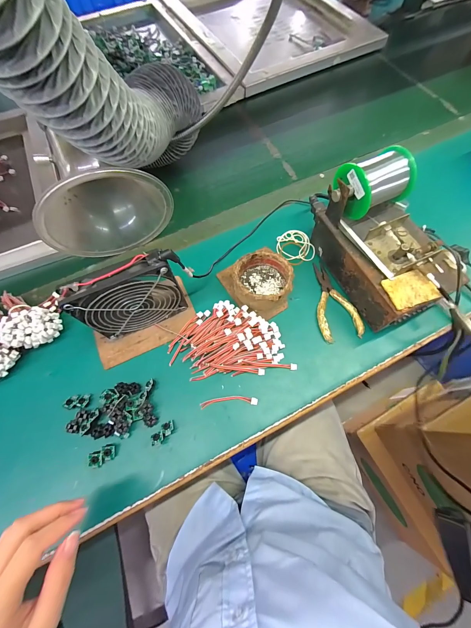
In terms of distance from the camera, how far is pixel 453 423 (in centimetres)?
51.9

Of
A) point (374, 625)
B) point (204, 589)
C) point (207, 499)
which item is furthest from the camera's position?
point (207, 499)

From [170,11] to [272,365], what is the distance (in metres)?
1.001

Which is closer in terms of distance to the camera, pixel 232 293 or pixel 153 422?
pixel 153 422

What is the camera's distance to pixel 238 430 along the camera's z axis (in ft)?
1.086

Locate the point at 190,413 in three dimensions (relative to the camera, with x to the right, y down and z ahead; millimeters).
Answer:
(-58, 127, 340)

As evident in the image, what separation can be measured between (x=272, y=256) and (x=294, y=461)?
381mm

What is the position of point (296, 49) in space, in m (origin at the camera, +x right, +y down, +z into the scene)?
(0.164, -0.712, 0.683)

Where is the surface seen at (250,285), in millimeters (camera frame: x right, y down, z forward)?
(24, -44, 404)

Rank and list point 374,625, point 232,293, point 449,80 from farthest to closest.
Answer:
point 449,80 → point 232,293 → point 374,625

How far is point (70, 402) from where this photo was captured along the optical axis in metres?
0.341

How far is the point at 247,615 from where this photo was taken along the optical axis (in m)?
0.224

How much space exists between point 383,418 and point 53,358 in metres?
0.846

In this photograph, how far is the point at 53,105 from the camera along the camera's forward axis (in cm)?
22.2

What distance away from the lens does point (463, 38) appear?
0.811 metres

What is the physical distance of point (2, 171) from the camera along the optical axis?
0.524 meters

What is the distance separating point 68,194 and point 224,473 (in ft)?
1.736

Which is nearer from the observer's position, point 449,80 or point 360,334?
point 360,334

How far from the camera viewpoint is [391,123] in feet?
1.804

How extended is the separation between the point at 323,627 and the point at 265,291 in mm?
336

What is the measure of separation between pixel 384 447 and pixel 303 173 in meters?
0.767

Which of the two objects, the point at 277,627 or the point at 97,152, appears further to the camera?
the point at 97,152

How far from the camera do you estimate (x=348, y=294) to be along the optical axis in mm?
383
